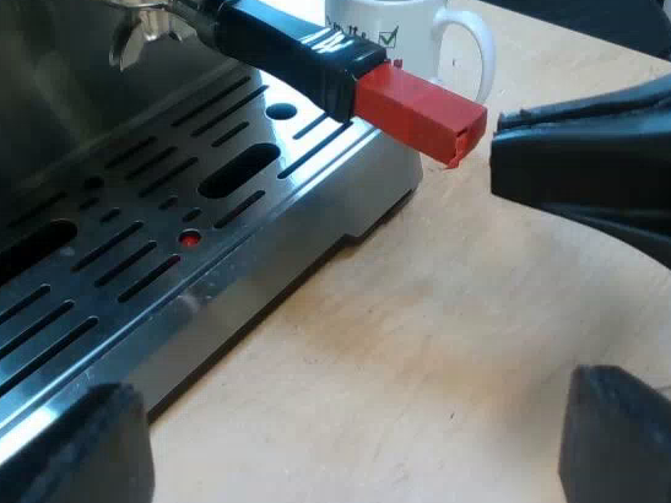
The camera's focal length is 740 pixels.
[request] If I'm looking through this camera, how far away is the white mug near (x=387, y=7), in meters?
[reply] 0.46 meters
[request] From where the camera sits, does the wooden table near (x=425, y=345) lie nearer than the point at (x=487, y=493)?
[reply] no
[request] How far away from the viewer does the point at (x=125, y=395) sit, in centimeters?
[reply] 11 centimeters
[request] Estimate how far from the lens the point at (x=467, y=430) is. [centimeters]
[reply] 35 centimeters
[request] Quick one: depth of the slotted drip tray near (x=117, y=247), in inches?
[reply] 14 inches
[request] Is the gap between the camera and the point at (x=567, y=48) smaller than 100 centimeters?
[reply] yes
